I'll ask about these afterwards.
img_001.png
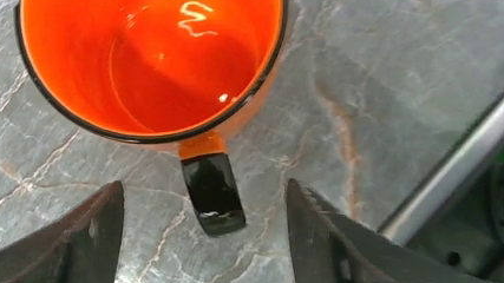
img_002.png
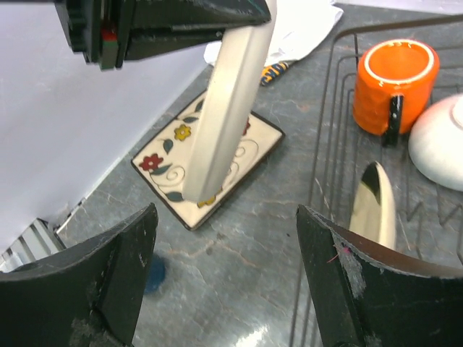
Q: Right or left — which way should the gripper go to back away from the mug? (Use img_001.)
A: Right.
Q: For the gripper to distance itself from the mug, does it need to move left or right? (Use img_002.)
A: Left.
